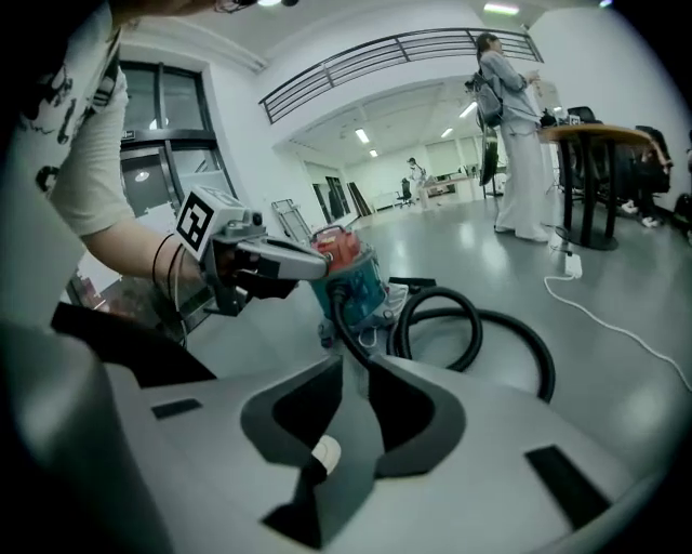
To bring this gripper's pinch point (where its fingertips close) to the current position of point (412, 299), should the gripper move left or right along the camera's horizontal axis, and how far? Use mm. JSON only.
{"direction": "right", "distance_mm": 211}

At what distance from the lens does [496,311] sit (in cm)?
54.3

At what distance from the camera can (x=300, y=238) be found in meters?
3.164

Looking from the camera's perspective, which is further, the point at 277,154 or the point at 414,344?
the point at 277,154

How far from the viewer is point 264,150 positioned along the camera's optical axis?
2.618m

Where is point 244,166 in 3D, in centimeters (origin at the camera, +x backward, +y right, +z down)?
(-220.2, -185.5, -188.4)

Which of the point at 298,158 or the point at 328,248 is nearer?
the point at 328,248

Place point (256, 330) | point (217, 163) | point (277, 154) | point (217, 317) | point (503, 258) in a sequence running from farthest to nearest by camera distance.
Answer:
point (277, 154), point (217, 163), point (217, 317), point (256, 330), point (503, 258)

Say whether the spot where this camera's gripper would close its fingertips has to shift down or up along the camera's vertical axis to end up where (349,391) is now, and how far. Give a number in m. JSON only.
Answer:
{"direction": "down", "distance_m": 0.350}

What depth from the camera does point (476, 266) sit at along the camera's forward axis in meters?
0.859

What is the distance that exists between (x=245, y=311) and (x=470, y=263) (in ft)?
6.383

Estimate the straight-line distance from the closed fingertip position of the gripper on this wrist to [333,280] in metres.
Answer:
0.482

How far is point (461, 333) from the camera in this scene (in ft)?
1.759

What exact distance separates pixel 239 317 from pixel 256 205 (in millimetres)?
2007

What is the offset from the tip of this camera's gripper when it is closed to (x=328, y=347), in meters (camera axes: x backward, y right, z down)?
(-0.606, -0.106, 0.282)

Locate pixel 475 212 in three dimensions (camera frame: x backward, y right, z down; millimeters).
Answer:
(-1890, 1717, -879)

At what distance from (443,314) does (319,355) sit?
570 mm

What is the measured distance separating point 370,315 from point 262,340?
2.458ft

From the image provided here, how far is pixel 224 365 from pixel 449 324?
4.170 feet

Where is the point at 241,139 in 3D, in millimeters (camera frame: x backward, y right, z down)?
(-2083, -1995, -2455)

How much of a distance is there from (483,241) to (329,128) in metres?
3.870

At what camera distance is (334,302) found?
0.532 meters

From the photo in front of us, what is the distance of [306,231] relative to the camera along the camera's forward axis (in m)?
3.405

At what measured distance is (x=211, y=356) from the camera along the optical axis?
0.906m

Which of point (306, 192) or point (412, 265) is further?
point (306, 192)

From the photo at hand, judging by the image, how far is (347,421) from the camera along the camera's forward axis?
40.2 centimetres

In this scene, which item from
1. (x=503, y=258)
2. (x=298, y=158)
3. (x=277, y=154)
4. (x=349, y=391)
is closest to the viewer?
(x=349, y=391)
